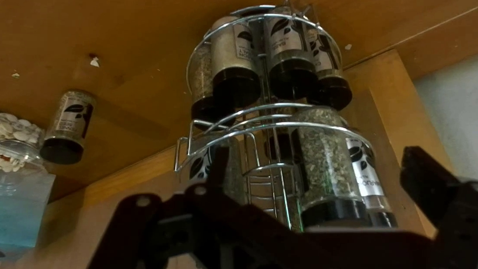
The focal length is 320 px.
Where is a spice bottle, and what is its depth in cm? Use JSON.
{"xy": [62, 150], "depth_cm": 38.6}
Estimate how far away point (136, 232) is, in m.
0.090
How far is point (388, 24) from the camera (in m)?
0.381
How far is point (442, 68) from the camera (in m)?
0.460
